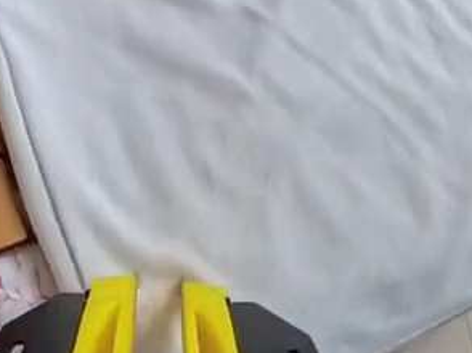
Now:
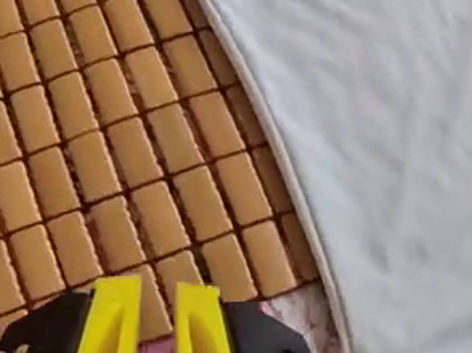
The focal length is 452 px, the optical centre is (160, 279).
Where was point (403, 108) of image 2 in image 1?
[203, 0]
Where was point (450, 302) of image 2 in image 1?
[279, 253]
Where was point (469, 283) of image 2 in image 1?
[312, 225]
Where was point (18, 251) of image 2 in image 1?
out of view
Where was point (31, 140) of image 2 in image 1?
out of view
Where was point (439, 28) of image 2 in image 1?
out of view
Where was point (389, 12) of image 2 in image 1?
out of view
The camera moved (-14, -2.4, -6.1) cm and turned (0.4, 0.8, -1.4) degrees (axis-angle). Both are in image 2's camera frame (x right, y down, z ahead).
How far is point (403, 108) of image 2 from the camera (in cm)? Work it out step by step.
In image 1: (203, 0)
Lens distortion: too large to triangulate
Depth ≈ 26.4 cm
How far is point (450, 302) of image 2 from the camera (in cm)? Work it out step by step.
In image 1: (279, 253)
Lens distortion: too large to triangulate
Depth ≈ 26.3 cm
